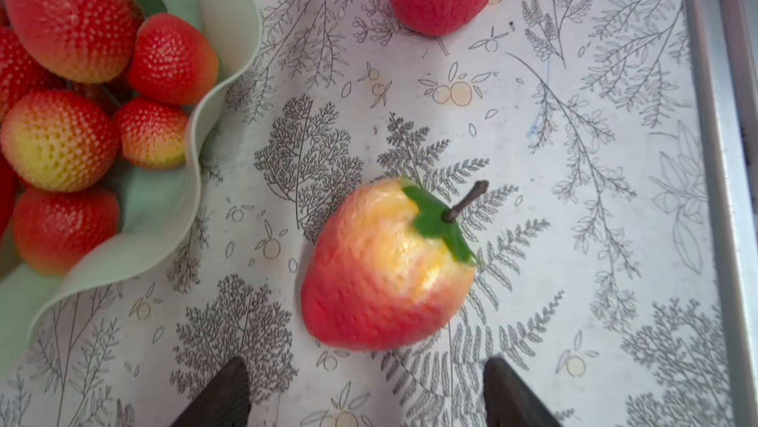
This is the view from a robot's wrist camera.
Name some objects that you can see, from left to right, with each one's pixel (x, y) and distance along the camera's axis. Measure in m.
red oval fruit: [52, 232], 0.153 m
red yellow strawberry: [55, 141], 0.137 m
red yellow strawberry: [153, 134], 0.165 m
red oval fruit: [173, 62], 0.157 m
red yellow strawberry: [393, 265], 0.119 m

